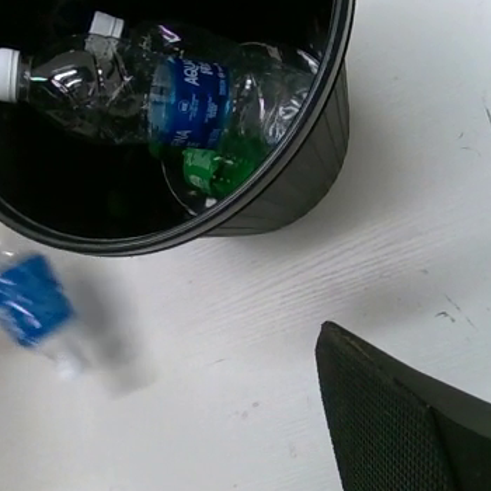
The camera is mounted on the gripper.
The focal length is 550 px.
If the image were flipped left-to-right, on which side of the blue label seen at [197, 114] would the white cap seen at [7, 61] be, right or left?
right
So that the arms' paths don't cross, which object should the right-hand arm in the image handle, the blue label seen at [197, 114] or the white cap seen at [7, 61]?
the blue label
